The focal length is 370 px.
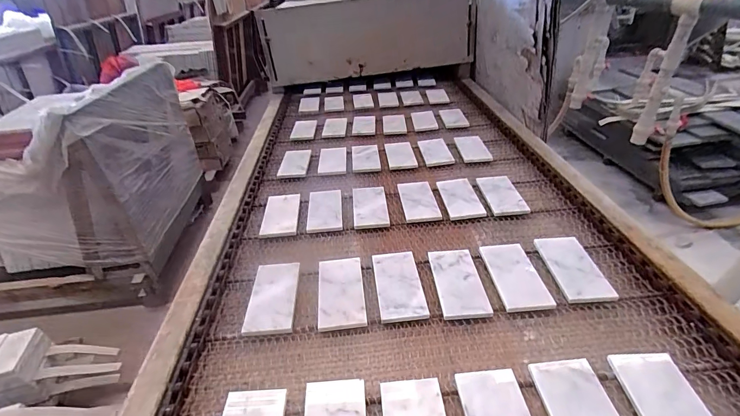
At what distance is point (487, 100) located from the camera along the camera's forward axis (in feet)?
5.569

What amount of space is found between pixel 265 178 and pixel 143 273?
3.252ft

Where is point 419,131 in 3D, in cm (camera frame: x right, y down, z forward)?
(17.3, -26.6, 129.2)

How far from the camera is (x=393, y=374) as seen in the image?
1.766 ft

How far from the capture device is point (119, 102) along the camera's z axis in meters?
1.517

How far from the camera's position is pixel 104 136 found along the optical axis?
4.383ft

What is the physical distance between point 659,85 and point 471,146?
1.413 metres

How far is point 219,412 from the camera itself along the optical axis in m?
0.499

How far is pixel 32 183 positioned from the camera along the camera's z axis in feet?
4.361

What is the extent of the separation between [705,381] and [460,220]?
1.517ft

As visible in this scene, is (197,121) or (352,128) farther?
(197,121)

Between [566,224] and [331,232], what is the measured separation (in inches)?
20.17

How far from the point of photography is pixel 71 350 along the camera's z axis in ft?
3.989

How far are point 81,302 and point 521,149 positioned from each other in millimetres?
1944

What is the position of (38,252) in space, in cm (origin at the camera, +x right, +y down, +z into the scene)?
(-140.0, 18.9, 156.6)

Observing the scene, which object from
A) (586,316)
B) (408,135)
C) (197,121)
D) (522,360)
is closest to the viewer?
(522,360)

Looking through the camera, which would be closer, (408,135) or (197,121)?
(408,135)

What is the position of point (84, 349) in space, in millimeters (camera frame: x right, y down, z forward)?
(-957, 476, 1244)

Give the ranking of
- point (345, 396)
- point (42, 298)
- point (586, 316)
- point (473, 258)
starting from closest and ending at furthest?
point (345, 396) < point (586, 316) < point (473, 258) < point (42, 298)

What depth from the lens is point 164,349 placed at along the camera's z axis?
577 mm

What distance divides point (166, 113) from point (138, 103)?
0.225 m

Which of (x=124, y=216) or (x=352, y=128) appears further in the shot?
(x=124, y=216)

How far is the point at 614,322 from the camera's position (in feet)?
1.956
